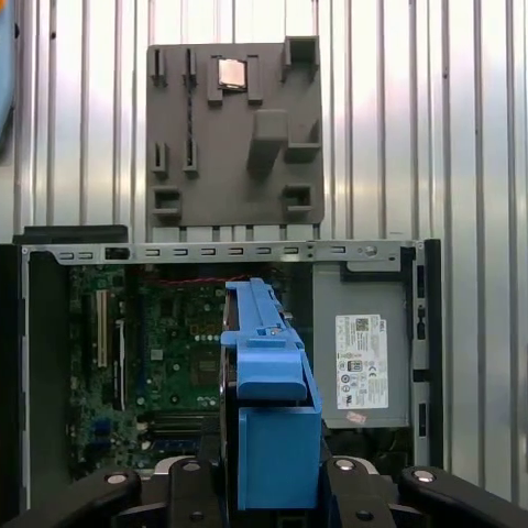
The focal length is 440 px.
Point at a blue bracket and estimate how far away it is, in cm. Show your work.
Pixel: (279, 435)
Opposite edges: (238, 397), (317, 390)
Span in the image = sqrt((317 - 238)**2 + (397 - 390)**2) = 79 px
Actual span ~ 2.1 cm
Depth = focal length * actual span / span in the image = 440 * 2.1 / 79 = 11.7 cm
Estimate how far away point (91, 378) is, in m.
0.495
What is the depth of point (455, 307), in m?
0.522
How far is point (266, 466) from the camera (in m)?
0.110
